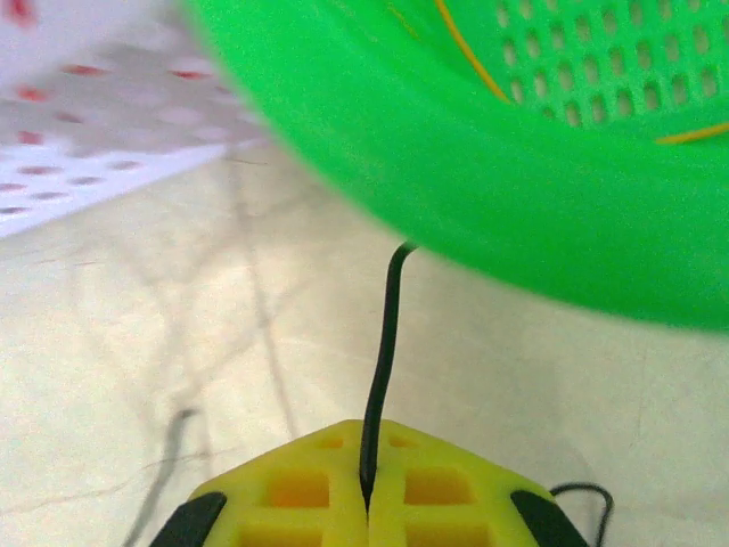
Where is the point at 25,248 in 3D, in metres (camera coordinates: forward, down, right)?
(0.173, -0.010, -0.130)

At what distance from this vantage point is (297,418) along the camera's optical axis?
145 mm

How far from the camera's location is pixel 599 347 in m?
0.12

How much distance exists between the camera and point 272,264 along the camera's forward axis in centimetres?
14.9

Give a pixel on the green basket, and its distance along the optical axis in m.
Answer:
(456, 205), 0.042 m

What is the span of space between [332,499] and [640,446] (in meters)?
0.10

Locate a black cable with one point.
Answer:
[384, 343]

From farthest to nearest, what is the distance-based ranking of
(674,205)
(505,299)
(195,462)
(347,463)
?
(195,462) → (505,299) → (347,463) → (674,205)

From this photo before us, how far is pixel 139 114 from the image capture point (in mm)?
104

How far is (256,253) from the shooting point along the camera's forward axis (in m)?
0.15

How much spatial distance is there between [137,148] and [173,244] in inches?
1.63

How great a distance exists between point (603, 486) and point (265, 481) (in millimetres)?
102

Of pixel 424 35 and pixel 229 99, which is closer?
pixel 229 99

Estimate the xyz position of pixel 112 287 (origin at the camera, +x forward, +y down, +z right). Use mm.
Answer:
(163, 5, -91)

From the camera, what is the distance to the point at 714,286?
0.04 metres

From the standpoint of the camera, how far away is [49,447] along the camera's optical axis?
167 mm

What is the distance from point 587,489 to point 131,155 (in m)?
0.16

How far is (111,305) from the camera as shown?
163 mm

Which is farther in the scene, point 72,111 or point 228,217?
point 228,217
